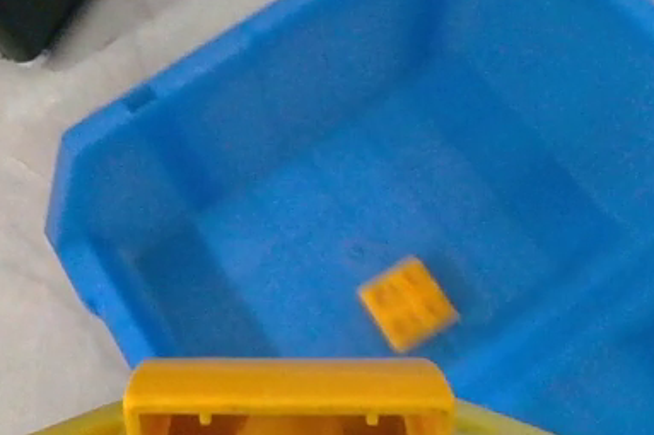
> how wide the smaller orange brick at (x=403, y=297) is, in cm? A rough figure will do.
around 3cm
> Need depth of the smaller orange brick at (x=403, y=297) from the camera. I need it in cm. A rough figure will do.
around 30cm
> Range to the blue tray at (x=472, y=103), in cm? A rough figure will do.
around 35cm
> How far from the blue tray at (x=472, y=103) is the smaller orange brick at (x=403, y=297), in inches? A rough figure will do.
around 5in
